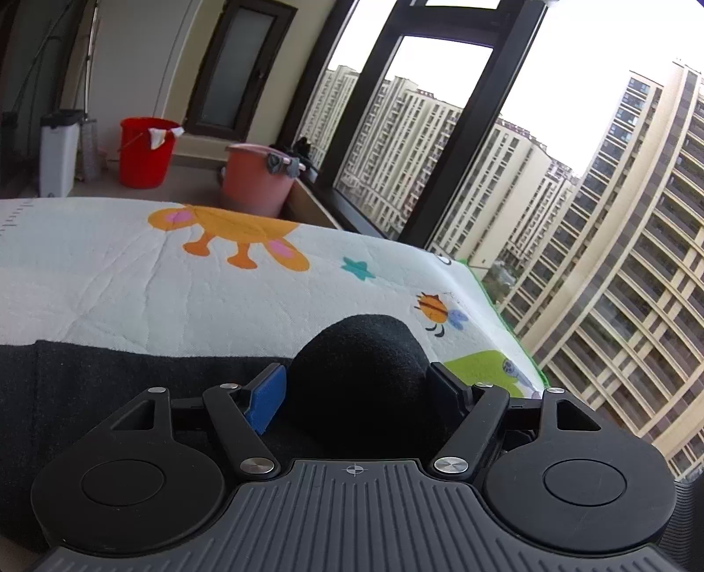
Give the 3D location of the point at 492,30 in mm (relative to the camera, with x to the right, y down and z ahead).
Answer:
(459, -855, 756)

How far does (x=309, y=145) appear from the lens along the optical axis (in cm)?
179.4

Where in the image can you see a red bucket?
[145,152]

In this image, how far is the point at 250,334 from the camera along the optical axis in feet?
0.806

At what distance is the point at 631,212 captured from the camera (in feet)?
2.200

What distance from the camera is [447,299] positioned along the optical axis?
422mm

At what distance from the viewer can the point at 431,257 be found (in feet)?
1.778

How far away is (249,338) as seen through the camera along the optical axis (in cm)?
24.2

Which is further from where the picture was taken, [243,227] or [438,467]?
[243,227]

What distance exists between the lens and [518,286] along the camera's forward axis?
920mm

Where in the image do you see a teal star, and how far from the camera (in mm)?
(358,269), 403 mm

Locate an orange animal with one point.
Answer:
(233, 232)

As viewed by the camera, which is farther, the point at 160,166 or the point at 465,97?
the point at 160,166

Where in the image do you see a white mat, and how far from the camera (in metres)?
(110, 273), 0.224 metres

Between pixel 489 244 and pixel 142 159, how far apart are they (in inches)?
61.67

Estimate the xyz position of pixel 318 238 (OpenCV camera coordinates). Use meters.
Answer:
(-0.045, -0.067, 0.427)

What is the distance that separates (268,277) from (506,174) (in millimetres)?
880

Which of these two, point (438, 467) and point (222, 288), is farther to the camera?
point (222, 288)

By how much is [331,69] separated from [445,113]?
3.639 feet

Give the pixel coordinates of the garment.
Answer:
(364, 379)

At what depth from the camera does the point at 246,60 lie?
62.57 inches

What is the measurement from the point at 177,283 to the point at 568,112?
1066mm
